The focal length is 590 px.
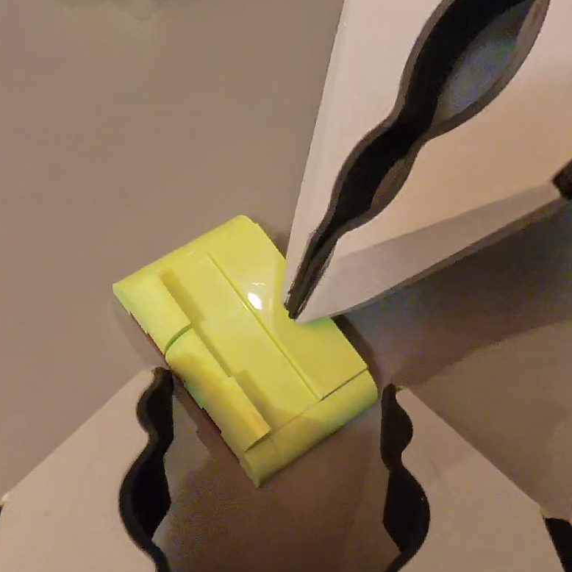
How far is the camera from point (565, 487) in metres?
0.156

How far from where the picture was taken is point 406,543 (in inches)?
3.86

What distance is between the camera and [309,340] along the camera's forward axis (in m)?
0.152

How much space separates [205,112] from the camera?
19.5cm

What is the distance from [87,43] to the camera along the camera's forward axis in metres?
0.198

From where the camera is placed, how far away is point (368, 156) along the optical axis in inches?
5.27
